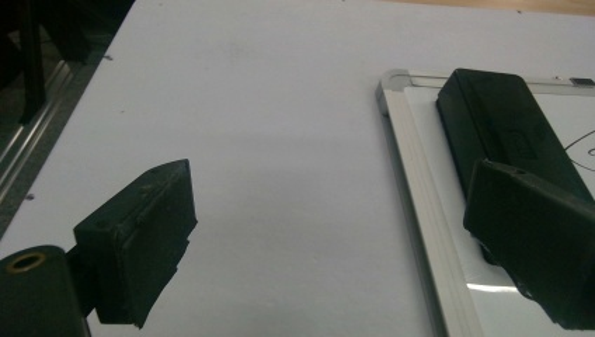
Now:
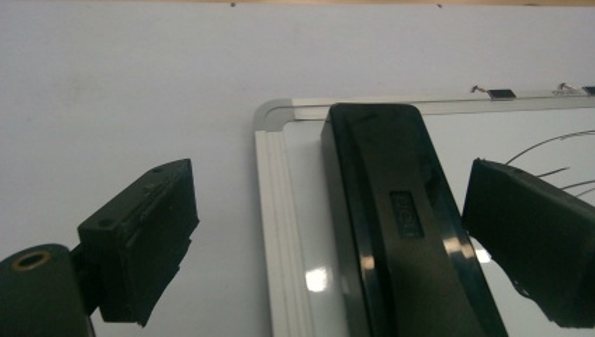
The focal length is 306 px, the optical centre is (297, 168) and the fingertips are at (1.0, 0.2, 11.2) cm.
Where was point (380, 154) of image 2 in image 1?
[497, 105]
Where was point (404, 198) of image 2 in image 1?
[519, 134]
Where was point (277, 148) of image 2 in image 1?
[401, 103]
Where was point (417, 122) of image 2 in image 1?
[522, 87]
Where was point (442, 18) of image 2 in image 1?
[523, 22]
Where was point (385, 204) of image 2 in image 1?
[506, 136]
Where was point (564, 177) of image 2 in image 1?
out of view
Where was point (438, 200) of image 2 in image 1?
[545, 137]
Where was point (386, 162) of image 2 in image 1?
[503, 110]
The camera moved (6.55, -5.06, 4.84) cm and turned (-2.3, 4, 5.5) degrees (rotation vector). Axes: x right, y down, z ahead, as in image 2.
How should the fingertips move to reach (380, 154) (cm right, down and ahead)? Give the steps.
Match in image 1: (497, 105)
Lens distortion: small
With the camera's turn undone = (497, 105) rotated by (2.3, -4, -5.5) degrees = (462, 78)
Parallax in x = 462 - 380 = 82 px
Pixels from centre = 462 - 297 = 165 px
Depth = (focal length * move right - pixels from centre * move ahead) / parallax = (306 * 6.55 - 165 * 4.84) / 82 = (2004.3 - 798.6) / 82 = 1205.7 / 82 = 14.7 cm
Right of the camera = (x - centre x) * depth / focal length = (380 - 297) * 14.7 / 306 = 4.0 cm
Down from the camera = (y - centre y) * depth / focal length = (154 - 168) * 14.7 / 306 = -0.7 cm
From the fingertips = (right, down, depth) - fingertips = (4.0, -0.7, 14.7) - (1.0, 0.2, 11.2) = (3.0, -0.9, 3.5) cm
If I closed now, would that point be between the fingertips? no
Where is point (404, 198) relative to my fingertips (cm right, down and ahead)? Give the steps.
Match in image 1: (519, 134)
Lens distortion: small
With the camera's turn undone = (519, 134) rotated by (2.3, -4, -5.5) degrees = (485, 104)
Parallax in y = 104 - 198 = -94 px
Pixels from centre = 104 - 168 = -64 px
Depth = (focal length * move down - pixels from centre * move ahead) / parallax = (306 * (-5.06) - (-64) * 4.84) / (-94) = (-1548.36 - (-309.76)) / (-94) = -1238.6 / (-94) = 13.2 cm
Right of the camera = (x - centre x) * depth / focal length = (404 - 297) * 13.2 / 306 = 4.6 cm
Down from the camera = (y - centre y) * depth / focal length = (198 - 168) * 13.2 / 306 = 1.3 cm
From the fingertips = (right, down, depth) - fingertips = (4.6, 1.3, 13.2) - (1.0, 0.2, 11.2) = (3.6, 1.1, 2.0) cm
If I closed now, would that point be between the fingertips? no
